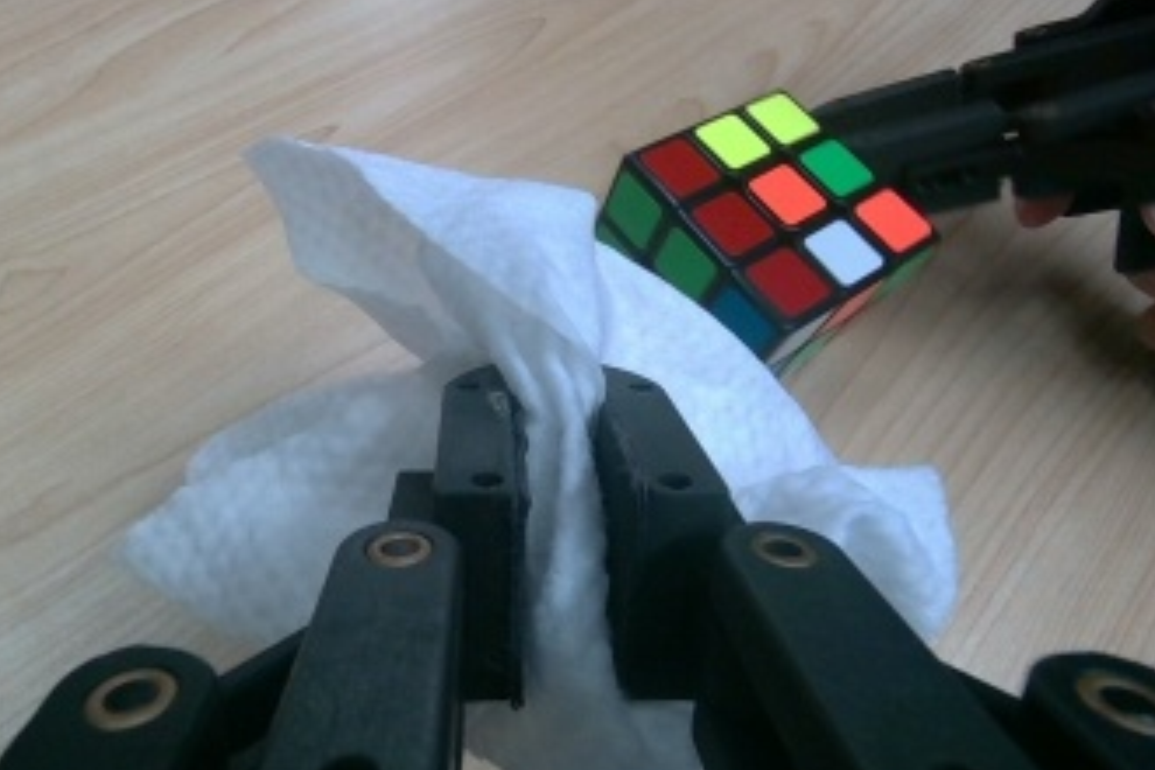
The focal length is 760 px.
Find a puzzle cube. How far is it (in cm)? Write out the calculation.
Position in the image: (750, 211)
Edge pixels: (664, 140), (856, 309)
Size in the image = sqrt((856 - 664)**2 + (309 - 140)**2) = 256 px
Actual size ~ 5.7 cm
Distance from the camera = focal length * actual size / size in the image = 760 * 5.7 / 256 = 16.9 cm
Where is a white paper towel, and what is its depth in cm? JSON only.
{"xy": [456, 253], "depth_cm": 10.2}
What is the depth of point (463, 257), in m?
0.102
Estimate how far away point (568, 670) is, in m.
0.086
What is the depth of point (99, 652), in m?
0.159
